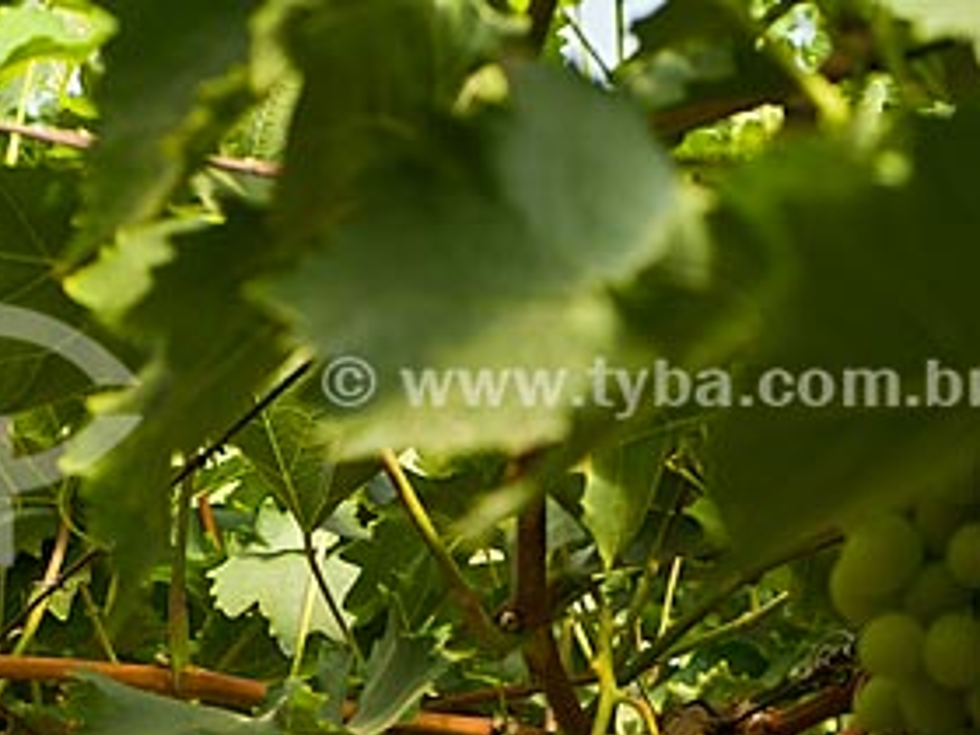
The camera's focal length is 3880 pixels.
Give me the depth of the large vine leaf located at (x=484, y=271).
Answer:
79.9 centimetres
